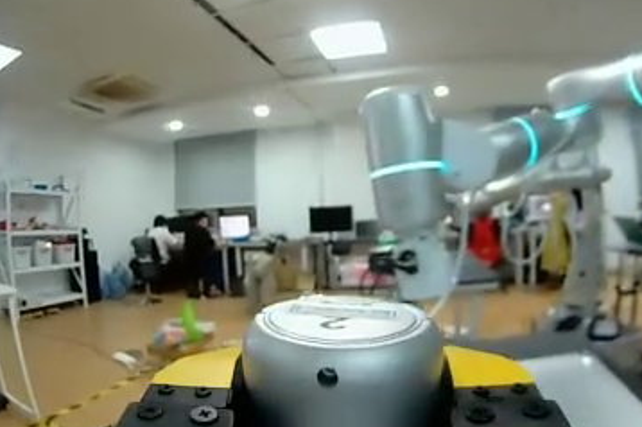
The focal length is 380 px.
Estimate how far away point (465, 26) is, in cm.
306.3
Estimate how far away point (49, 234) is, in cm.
348.9
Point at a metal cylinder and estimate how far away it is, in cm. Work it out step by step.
Pixel: (402, 130)
Edges: (395, 88), (416, 230)
Span in pixels = √((416 - 395)² + (230 - 88)²) = 144 px
Physical span ≈ 18.9 cm
Distance = focal length · physical span / span in pixels = 380 · 18.9 / 144 = 49.9 cm
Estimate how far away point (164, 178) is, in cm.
549.9
